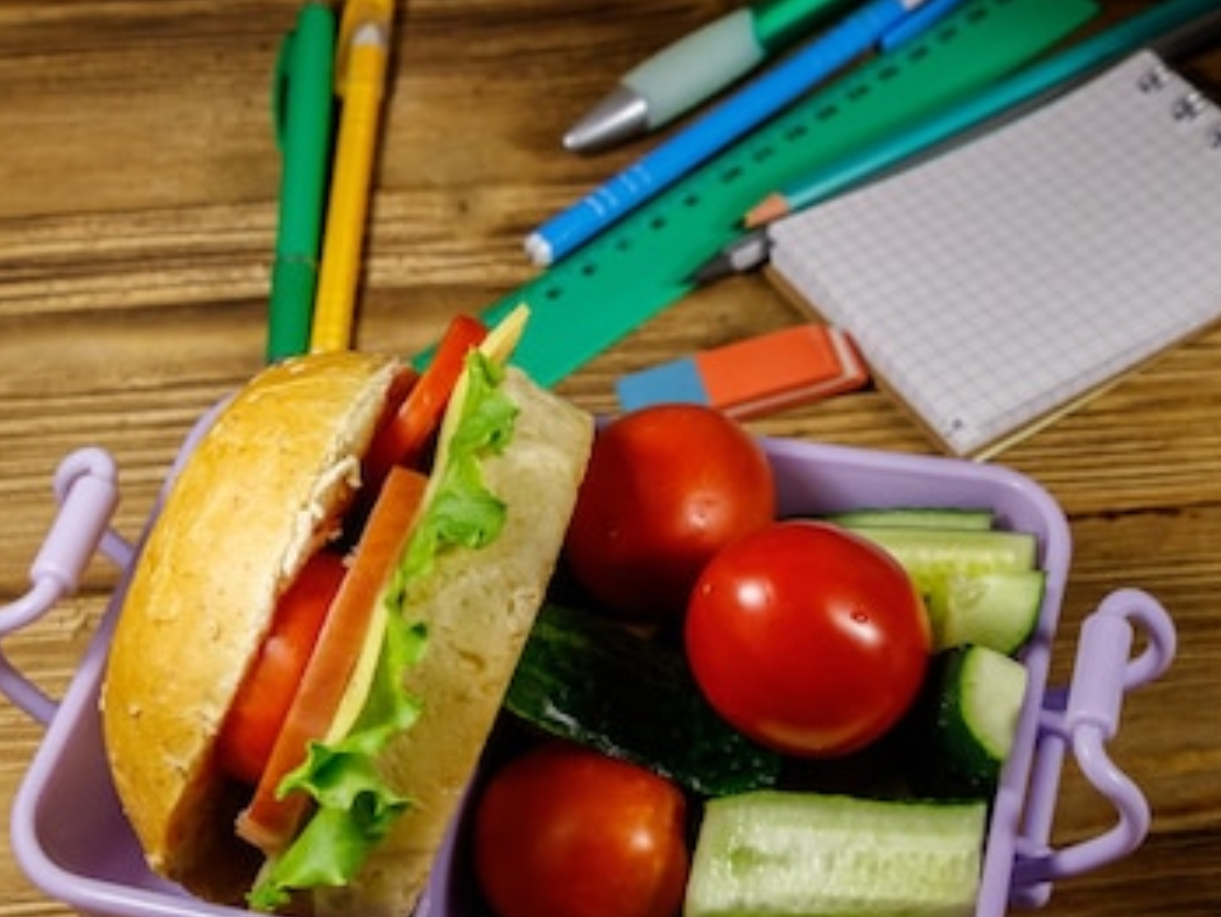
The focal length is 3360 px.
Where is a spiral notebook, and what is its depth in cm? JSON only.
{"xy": [1058, 250], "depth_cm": 68.2}
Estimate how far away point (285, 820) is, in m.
0.518
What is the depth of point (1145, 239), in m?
0.685
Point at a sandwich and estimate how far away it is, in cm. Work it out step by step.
Position in the image: (334, 621)
Opposite edges: (208, 894), (474, 327)
Size in pixels = √((474 - 208)² + (894 - 327)²) = 626 px
True size ≈ 9.8 cm
Distance from the camera = focal length · true size / size in pixels = 3360 · 9.8 / 626 = 52.6 cm
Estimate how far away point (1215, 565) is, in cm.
63.4
